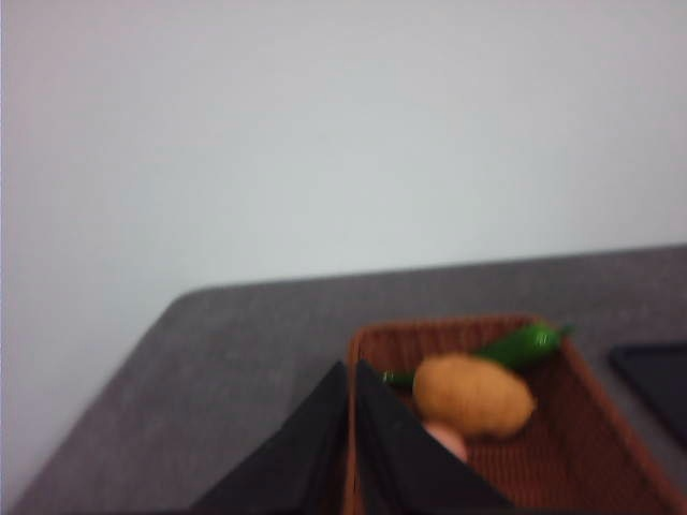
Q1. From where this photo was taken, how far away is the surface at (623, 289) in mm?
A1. 653

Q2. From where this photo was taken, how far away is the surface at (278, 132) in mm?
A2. 694

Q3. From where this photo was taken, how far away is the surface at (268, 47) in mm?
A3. 653

